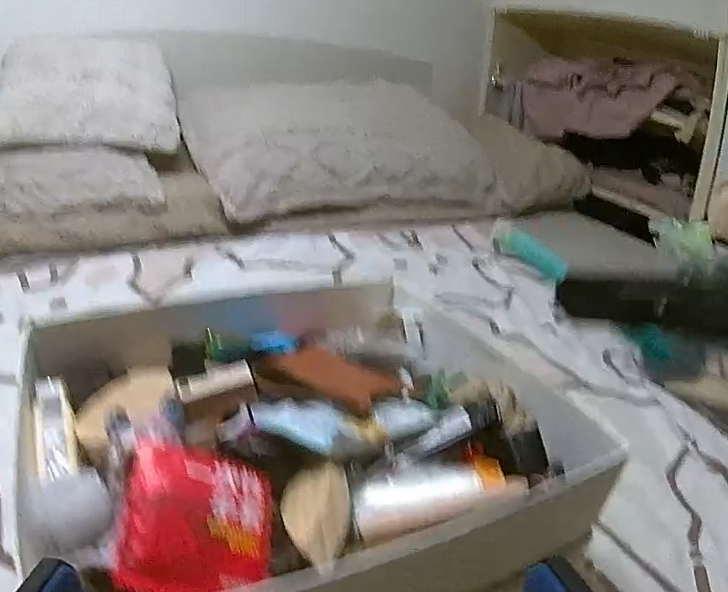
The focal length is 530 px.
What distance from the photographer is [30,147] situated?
0.812m

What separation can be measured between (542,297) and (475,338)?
469 millimetres

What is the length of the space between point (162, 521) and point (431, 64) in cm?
162.0

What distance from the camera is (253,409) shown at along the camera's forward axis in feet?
0.974

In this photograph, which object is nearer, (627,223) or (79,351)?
(79,351)

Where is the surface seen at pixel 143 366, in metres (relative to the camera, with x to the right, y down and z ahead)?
(-0.164, 0.049, 0.368)

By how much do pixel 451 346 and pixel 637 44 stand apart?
1508 mm

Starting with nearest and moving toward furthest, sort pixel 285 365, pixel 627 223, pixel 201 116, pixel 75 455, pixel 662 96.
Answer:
pixel 75 455 < pixel 285 365 < pixel 201 116 < pixel 662 96 < pixel 627 223

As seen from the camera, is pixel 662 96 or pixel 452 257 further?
pixel 662 96

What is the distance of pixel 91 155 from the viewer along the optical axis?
862mm

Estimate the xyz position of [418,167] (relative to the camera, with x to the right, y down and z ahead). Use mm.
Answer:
(121, -284, 1128)

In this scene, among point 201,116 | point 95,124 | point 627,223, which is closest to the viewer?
point 95,124

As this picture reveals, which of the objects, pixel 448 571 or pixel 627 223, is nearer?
pixel 448 571

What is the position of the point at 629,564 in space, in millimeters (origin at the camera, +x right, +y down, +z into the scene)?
(205, 183, 318)

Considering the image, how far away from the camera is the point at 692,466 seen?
0.433 m

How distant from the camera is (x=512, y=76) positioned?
1.667 meters

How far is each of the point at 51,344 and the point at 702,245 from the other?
26.25 inches

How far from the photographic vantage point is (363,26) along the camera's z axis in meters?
1.380

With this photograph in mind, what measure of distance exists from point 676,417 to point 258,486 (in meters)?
0.516

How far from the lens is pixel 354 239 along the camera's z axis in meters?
0.923

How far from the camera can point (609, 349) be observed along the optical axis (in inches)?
26.41

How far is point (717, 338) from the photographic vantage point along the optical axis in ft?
0.392

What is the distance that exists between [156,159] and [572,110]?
1.119 meters
